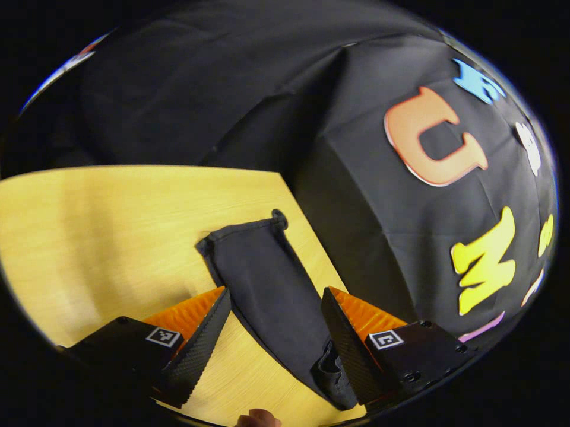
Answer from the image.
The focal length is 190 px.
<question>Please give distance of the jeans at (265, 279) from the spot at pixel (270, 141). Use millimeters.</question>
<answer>510 mm</answer>
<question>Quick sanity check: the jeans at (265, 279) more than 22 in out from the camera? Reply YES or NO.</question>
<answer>NO</answer>
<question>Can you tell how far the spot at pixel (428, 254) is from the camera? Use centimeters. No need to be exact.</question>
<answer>42 cm</answer>
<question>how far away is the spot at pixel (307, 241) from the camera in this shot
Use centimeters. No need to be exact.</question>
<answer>53 cm</answer>
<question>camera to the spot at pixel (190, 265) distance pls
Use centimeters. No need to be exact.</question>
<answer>22 cm</answer>
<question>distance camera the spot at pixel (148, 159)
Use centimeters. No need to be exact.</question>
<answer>55 cm</answer>
